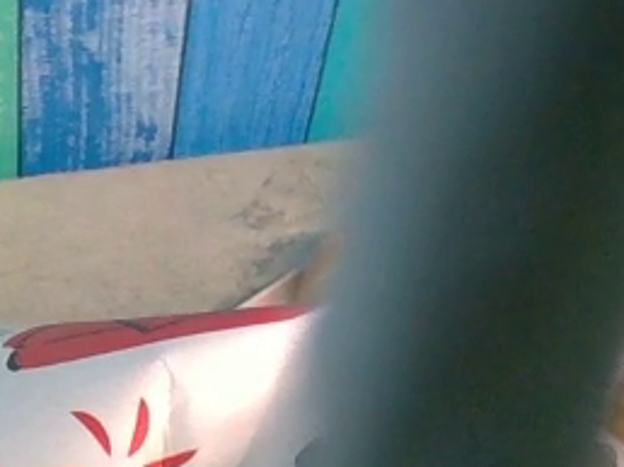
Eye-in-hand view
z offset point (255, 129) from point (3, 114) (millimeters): 93
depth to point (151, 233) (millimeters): 505
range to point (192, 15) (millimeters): 540
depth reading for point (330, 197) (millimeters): 568
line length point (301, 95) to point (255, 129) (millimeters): 35
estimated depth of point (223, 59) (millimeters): 565
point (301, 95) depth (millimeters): 608
